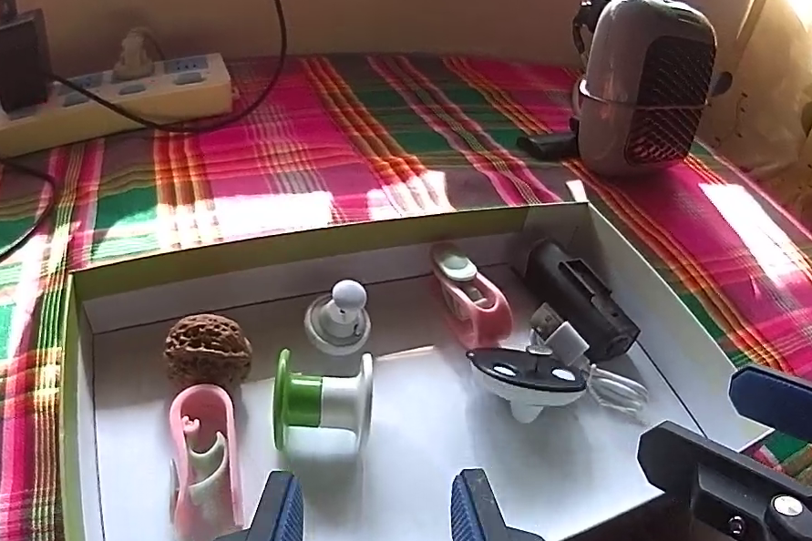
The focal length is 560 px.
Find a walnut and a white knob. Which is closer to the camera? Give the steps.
Walnut: pixel (206, 347), depth ≈ 18.8 cm
White knob: pixel (337, 318), depth ≈ 21.1 cm
Comparison: 18.8 < 21.1
Answer: walnut
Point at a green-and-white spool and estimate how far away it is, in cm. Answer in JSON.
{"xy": [323, 404], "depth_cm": 17.9}
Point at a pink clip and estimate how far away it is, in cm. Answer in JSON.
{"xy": [204, 454], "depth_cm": 17.6}
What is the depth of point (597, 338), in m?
0.23
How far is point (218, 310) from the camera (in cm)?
23.2
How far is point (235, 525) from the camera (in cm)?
16.9
